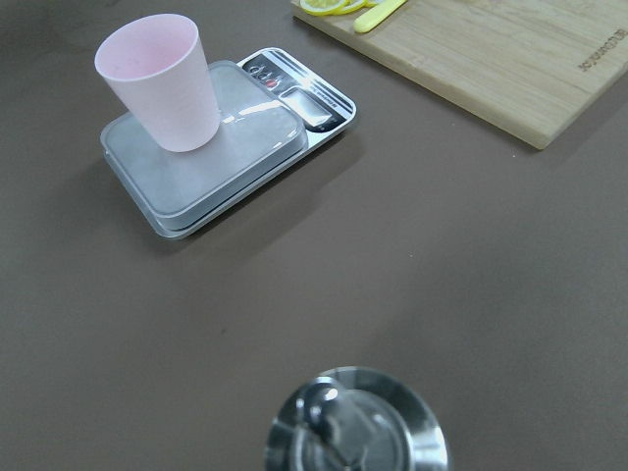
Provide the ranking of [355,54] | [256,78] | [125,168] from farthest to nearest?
[355,54] → [256,78] → [125,168]

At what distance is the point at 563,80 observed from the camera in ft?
1.28

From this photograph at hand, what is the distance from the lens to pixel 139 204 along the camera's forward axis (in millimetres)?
371

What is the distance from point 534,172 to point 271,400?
267 mm

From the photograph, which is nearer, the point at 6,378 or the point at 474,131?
the point at 6,378

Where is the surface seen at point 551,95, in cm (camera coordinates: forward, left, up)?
(38.2, -20.0, 11.7)

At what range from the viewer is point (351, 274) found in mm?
339

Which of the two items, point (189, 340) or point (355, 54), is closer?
point (189, 340)

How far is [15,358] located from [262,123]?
0.873 feet

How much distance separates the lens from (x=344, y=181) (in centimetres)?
38.7

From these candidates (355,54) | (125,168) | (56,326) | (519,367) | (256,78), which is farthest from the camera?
(355,54)

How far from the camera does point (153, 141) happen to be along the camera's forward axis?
1.282ft

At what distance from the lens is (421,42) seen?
1.456ft

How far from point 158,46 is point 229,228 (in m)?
0.15

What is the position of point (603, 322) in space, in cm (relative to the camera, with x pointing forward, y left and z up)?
(29.2, -18.7, -5.7)

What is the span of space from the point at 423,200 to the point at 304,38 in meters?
0.26

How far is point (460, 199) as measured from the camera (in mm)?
359

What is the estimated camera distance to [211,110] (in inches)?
14.28

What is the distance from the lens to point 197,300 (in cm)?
34.6

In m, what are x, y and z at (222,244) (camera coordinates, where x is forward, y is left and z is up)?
(0.370, 0.076, -0.009)

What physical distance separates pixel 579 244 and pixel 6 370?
1.413ft

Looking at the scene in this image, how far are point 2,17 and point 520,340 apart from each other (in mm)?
773

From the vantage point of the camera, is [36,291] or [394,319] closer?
[394,319]
